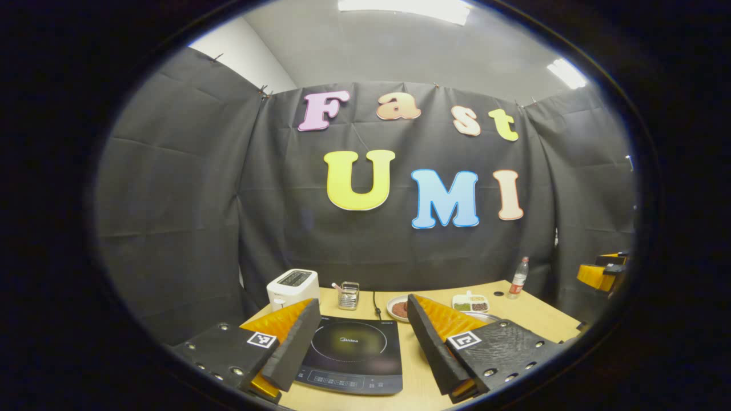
Query: Tell me whether the white toaster at column 292, row 285 is closer to the camera than the point at column 352, row 178. (Y/N)
Result: Y
Query: Measure the straight-line distance from the point at column 311, row 165 to the white toaster at column 292, row 285.
Result: approximately 64.5 cm
Query: Estimate the distance between the camera and the point at column 241, row 184.
Result: approximately 87.1 cm
Query: Along the viewing direction, how far away is the point at column 332, row 147?
Result: approximately 88.2 cm
Query: Measure the point at column 465, row 173 to the point at column 332, row 147, straight line.
Result: approximately 71.6 cm
Query: For this image, determine the depth of the point at column 465, row 173.
Result: approximately 85.2 cm
Query: Now find how far the point at column 474, row 253 is from the point at column 241, row 184.
Result: approximately 136.4 cm
